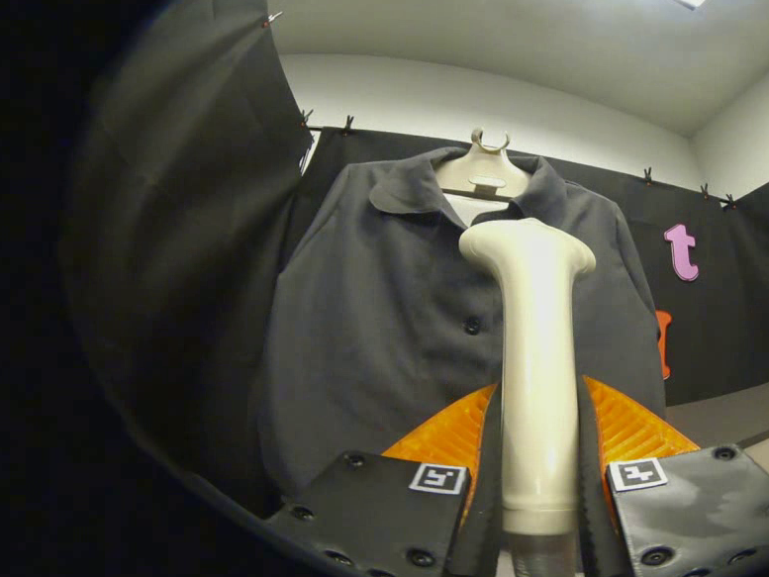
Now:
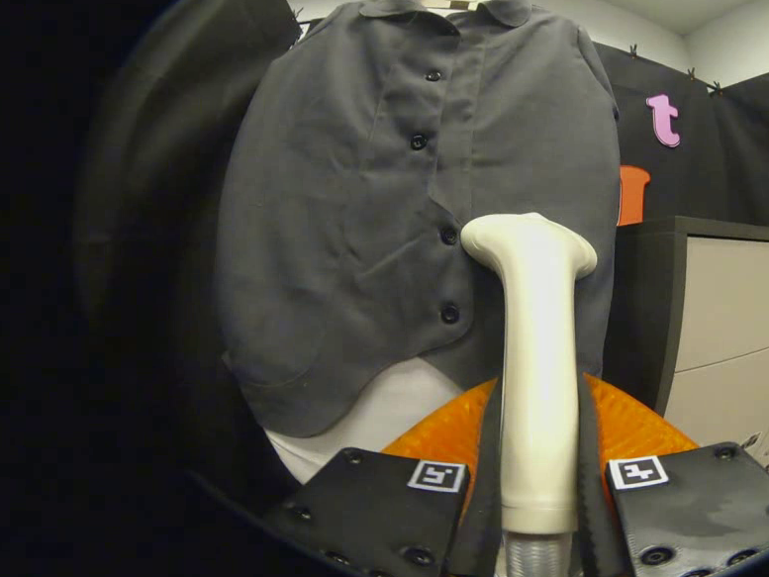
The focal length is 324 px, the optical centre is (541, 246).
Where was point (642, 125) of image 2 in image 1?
[662, 262]
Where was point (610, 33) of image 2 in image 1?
[621, 153]
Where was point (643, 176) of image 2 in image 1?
[665, 318]
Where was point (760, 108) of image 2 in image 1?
out of view
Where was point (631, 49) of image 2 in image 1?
[646, 174]
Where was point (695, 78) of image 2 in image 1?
[708, 195]
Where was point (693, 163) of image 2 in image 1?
[712, 295]
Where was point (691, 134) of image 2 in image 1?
[709, 262]
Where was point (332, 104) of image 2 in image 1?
[362, 360]
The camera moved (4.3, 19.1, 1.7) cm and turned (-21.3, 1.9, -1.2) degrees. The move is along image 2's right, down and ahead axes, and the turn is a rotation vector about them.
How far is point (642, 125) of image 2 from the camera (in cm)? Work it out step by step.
Match in image 1: (662, 262)
Lens distortion: too large to triangulate
Depth: about 123.4 cm
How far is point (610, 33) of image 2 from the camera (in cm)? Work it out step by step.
Match in image 1: (621, 153)
Lens distortion: too large to triangulate
Depth: about 185.3 cm
